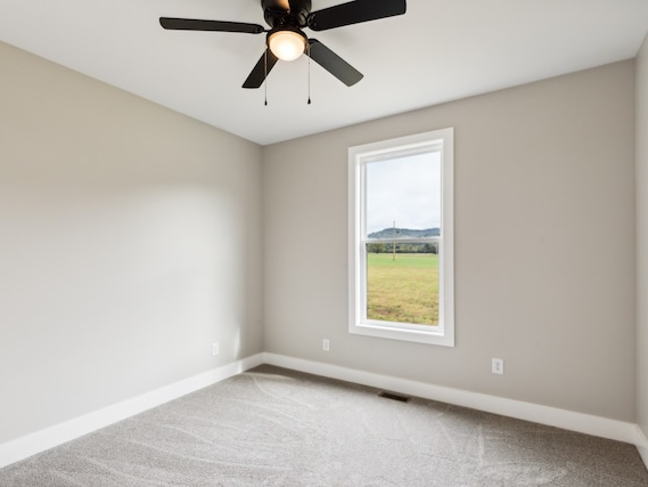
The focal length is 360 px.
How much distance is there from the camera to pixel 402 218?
138 inches

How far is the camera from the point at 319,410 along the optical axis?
298cm

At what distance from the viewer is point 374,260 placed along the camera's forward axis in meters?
3.69

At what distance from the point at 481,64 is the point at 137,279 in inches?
122

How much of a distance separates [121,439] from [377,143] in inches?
126

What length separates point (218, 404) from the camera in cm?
308

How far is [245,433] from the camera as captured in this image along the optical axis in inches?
102

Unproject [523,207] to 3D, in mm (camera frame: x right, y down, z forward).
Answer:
(1552, -283, 2787)

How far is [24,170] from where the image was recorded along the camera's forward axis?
7.70 feet

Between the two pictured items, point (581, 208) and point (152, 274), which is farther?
point (152, 274)

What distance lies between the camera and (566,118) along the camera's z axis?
263 cm

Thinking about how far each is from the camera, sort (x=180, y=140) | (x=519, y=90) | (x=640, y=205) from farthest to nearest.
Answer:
1. (x=180, y=140)
2. (x=519, y=90)
3. (x=640, y=205)

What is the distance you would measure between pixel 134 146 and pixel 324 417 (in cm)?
269

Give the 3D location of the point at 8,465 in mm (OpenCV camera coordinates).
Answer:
(-1920, 1353, 2197)

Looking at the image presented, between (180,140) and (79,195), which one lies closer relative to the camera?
(79,195)

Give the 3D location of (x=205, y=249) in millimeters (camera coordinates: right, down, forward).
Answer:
(-1179, 57, 3586)

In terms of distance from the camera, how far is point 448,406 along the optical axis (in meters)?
3.00

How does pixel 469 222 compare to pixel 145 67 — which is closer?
pixel 145 67

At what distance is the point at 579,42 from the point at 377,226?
2.08 m

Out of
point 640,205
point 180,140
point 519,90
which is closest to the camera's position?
point 640,205

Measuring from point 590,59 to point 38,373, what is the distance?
167 inches

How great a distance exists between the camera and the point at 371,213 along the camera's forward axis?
3.71 m

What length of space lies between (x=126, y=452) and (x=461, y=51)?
341 cm
